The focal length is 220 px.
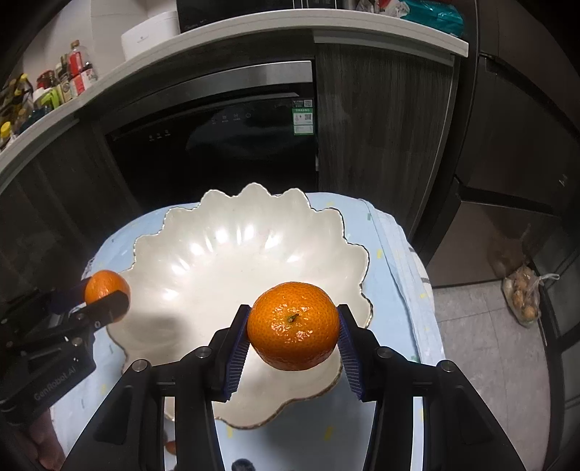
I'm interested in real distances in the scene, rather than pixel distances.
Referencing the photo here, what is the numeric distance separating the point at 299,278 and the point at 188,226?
0.554ft

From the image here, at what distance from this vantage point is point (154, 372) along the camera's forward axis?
6.5 centimetres

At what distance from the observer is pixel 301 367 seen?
0.309 ft

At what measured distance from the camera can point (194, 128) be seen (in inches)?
17.08

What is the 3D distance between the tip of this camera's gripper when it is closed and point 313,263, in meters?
0.135

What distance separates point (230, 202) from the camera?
11.74 inches

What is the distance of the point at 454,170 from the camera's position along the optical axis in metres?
0.428

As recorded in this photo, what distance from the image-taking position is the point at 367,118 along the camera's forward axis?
412 mm

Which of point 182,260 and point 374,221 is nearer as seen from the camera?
point 182,260

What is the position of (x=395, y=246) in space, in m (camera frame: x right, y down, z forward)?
(0.139, -0.004, 0.282)

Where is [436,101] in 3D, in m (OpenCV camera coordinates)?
(0.325, -0.337, 0.345)

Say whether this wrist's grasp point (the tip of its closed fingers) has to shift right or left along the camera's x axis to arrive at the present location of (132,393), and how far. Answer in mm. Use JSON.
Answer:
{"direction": "left", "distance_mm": 55}

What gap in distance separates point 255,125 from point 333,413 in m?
0.526

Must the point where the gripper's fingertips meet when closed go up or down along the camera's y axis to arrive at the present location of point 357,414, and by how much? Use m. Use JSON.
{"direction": "down", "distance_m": 0.120}

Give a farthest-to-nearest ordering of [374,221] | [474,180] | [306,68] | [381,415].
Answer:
[474,180], [306,68], [374,221], [381,415]

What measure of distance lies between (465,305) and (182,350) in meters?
0.956

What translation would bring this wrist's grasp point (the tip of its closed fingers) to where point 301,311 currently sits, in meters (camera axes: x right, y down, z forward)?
(0.002, -0.010, -0.034)

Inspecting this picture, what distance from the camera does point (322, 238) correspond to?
255 mm

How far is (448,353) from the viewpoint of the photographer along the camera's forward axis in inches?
23.06

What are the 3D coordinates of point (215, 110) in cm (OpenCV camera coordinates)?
(-17.4, -31.1, 40.4)

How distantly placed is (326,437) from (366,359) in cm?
15.3

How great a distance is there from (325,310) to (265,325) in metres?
0.028

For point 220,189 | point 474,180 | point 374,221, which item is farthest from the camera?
point 220,189

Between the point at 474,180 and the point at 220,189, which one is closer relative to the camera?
the point at 474,180

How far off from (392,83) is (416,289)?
0.413 metres

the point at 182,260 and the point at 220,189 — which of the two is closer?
the point at 182,260

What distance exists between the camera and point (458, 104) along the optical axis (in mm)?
325
